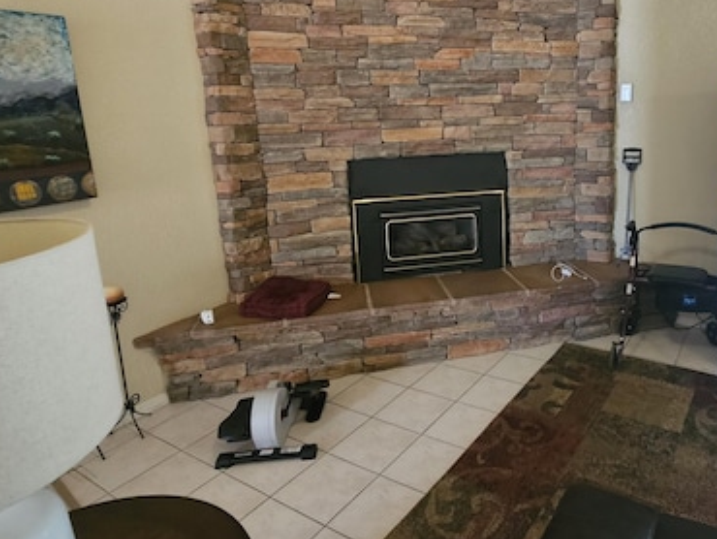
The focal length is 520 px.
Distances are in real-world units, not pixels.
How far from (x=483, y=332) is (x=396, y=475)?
1.16 m

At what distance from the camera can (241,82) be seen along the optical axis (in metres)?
3.00

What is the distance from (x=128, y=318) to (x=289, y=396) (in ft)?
2.93

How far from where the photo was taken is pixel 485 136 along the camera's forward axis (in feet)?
10.7

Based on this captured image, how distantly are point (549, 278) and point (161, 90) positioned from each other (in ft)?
8.01

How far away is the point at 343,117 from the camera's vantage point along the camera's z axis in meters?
3.17

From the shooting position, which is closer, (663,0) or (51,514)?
(51,514)

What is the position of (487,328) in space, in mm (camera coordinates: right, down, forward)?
(804, 353, 3160)

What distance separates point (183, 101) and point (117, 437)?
5.51ft

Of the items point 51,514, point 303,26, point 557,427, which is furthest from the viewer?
point 303,26

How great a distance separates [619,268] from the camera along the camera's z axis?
325 centimetres

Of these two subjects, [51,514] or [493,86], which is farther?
[493,86]

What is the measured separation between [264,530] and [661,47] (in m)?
3.27

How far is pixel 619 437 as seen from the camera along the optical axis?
227 centimetres

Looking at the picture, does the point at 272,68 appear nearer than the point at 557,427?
No

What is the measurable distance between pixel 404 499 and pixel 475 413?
0.63 m

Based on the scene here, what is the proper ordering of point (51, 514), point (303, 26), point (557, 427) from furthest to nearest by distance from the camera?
point (303, 26), point (557, 427), point (51, 514)

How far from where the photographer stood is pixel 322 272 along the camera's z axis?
343 centimetres

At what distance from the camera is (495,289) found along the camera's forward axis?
314 cm

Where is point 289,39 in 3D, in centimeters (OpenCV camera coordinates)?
(-38, -133, 301)

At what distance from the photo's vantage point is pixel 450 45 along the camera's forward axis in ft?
10.1

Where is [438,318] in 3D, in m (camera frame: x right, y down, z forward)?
(0.50, 0.28, 3.12)

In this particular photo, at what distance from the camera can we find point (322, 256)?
341 centimetres
